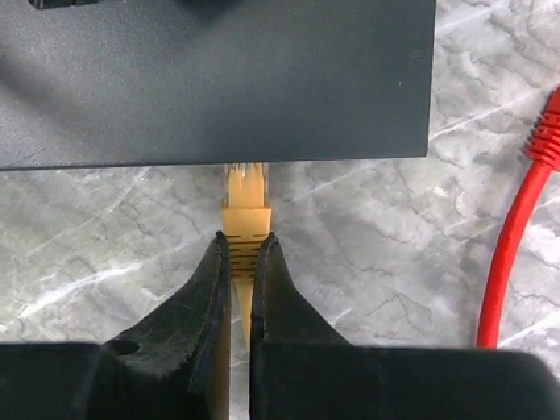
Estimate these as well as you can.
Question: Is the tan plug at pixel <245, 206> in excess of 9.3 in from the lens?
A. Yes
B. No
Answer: B

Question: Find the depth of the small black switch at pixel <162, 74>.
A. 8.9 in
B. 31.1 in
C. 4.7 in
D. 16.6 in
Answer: C

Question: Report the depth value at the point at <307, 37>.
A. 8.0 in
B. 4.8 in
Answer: B

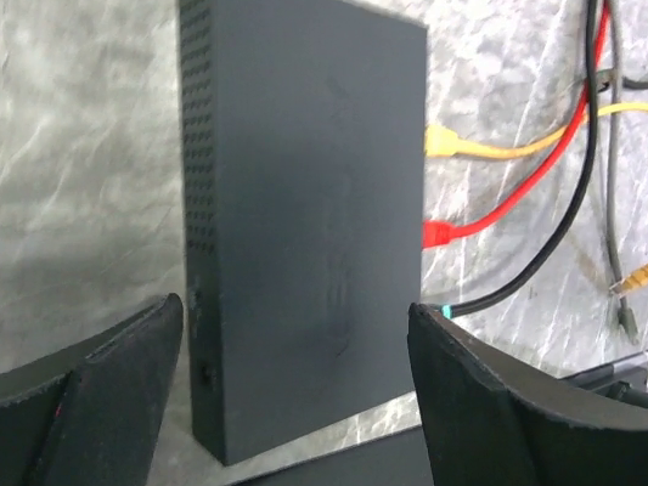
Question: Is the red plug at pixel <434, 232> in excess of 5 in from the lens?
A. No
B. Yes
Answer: B

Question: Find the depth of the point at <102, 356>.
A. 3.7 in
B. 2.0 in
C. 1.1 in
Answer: A

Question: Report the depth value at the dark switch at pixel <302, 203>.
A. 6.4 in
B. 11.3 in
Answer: A

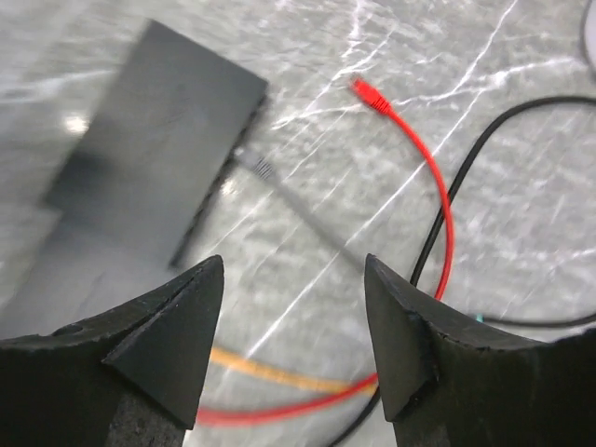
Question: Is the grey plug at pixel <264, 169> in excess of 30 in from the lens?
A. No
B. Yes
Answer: A

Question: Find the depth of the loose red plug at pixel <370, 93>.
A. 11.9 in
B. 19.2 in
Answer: A

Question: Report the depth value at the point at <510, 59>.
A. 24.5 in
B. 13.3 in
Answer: B

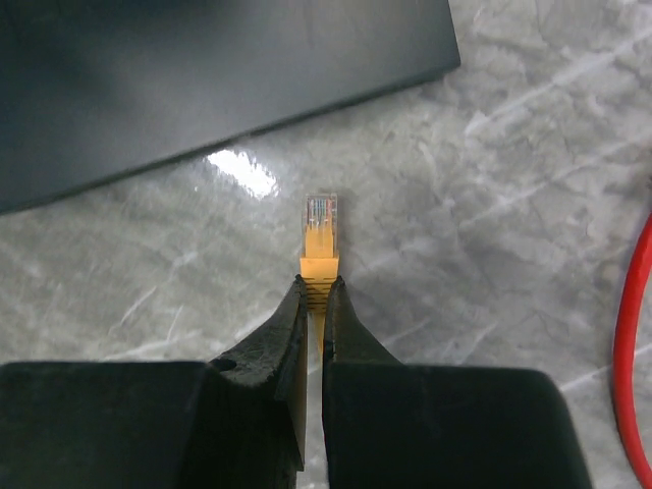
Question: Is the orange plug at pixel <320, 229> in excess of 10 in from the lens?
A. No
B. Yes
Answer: A

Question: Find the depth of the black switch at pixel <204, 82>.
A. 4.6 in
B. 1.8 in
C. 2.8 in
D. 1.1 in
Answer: A

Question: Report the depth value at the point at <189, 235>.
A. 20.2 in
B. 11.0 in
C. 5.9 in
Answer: C

